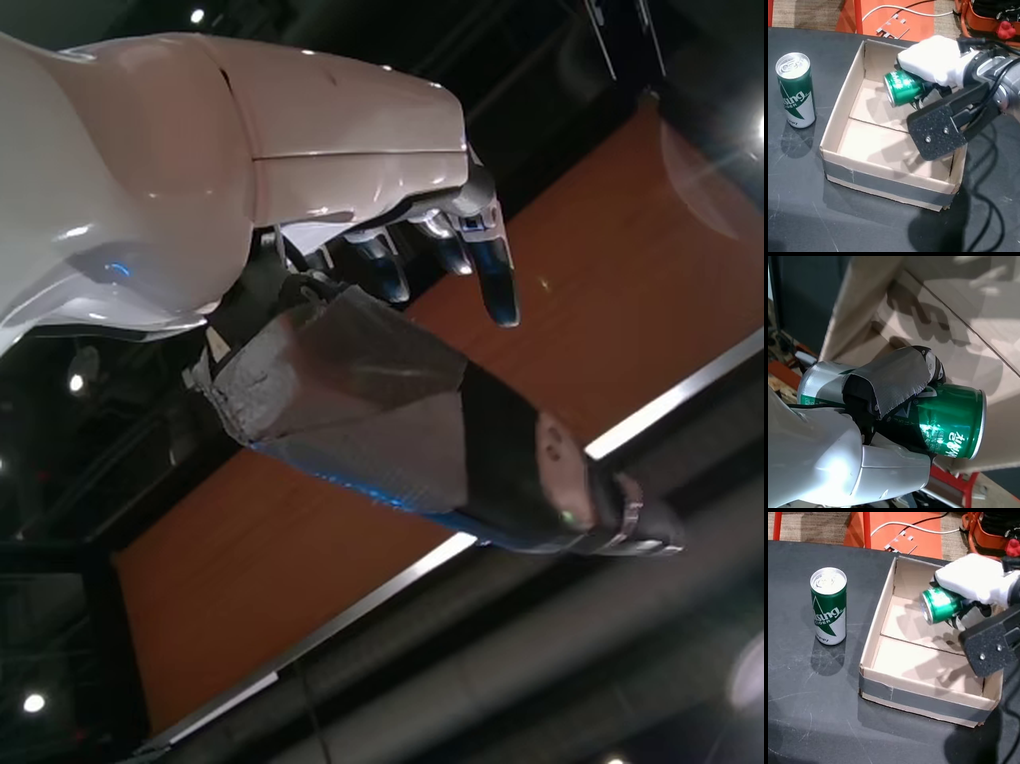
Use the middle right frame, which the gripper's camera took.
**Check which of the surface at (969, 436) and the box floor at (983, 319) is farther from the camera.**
The box floor at (983, 319).

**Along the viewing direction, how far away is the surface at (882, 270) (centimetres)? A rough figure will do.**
16 centimetres.

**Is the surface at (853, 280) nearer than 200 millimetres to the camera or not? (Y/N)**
Y.

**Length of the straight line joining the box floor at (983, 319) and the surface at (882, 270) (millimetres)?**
101 millimetres.

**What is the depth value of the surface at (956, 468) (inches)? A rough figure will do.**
9 inches.

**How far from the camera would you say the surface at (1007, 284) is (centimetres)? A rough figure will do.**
16 centimetres.

